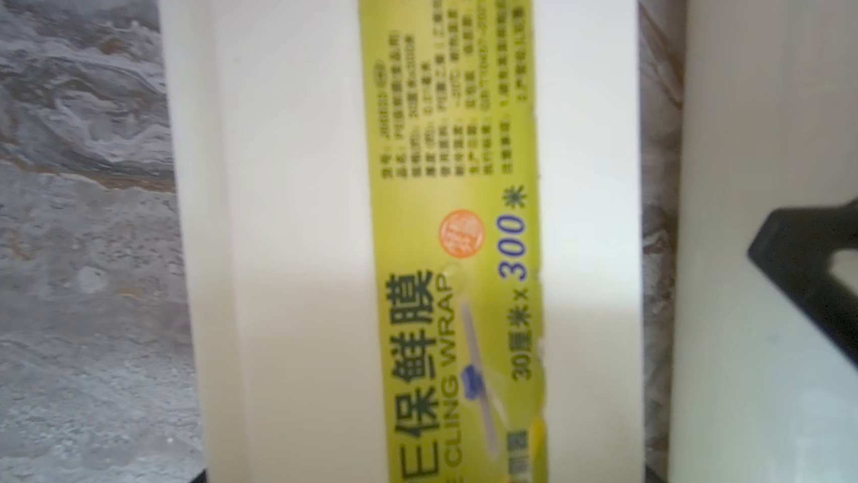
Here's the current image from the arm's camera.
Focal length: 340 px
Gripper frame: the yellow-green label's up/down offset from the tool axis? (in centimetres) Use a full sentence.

Seen from the wrist camera, the yellow-green label sits off the gripper axis vertically, at 9.6 centimeters up.

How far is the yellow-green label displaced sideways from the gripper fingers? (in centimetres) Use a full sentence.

The lateral offset of the yellow-green label from the gripper fingertips is 0.4 centimeters to the right.

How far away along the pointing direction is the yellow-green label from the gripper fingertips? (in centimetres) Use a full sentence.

For the fingertips to be even with the yellow-green label, the arm must advance 0.9 centimeters.

